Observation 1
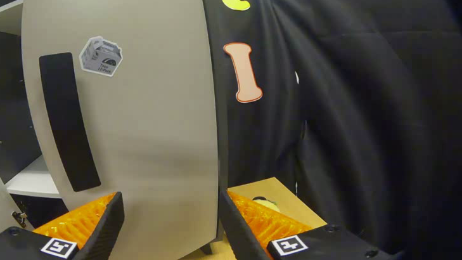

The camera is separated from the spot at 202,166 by 325 mm.
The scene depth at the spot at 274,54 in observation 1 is 1028 mm.
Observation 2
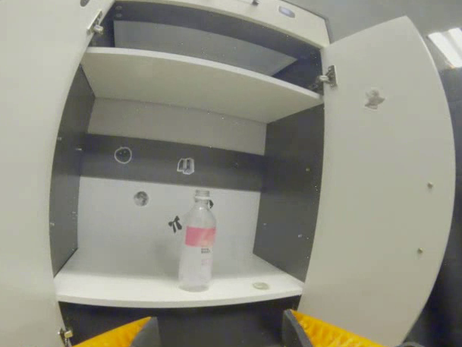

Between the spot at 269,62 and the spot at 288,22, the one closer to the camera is the spot at 288,22.
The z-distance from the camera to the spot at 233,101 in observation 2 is 614 mm.
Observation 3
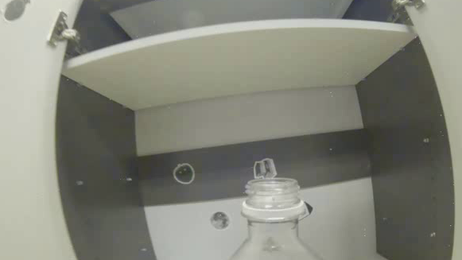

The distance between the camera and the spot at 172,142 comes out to 564 mm.
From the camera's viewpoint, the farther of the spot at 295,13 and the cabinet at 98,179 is the spot at 295,13.
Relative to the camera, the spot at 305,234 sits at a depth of 506 mm.
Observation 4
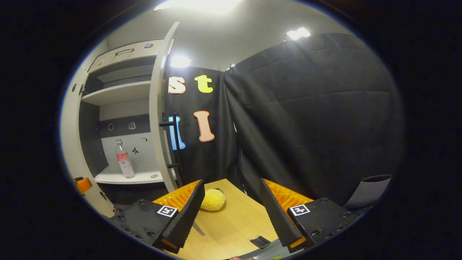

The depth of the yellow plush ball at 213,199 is 520 mm.
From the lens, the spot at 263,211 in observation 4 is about 488 mm away.
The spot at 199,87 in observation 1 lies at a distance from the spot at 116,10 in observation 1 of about 163 mm.
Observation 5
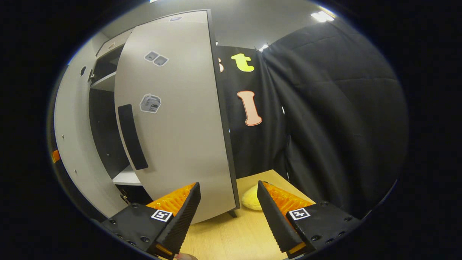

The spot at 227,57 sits 942 mm from the camera.
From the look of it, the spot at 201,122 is 275 mm from the camera.
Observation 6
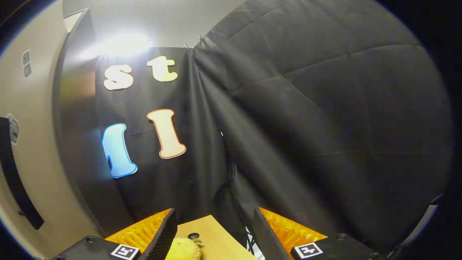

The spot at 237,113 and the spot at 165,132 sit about 414 mm from each other.
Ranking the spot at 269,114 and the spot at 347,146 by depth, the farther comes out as the spot at 269,114.
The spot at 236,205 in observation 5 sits 384 mm from the camera.
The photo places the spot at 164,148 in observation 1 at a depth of 268 mm.
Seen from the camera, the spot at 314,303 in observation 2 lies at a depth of 415 mm.
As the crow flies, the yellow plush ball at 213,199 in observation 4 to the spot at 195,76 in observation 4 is 1287 mm.
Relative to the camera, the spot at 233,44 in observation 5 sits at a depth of 1022 mm.
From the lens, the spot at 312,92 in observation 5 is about 677 mm away.
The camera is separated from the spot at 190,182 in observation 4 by 848 mm.
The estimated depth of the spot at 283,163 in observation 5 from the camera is 983 mm.
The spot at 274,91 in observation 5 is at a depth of 1019 mm.
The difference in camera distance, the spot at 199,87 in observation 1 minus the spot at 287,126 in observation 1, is -772 mm.
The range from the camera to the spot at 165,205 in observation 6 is 704 mm.
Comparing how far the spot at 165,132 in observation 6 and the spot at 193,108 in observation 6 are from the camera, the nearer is the spot at 165,132 in observation 6.
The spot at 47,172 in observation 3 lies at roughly 255 mm from the camera.
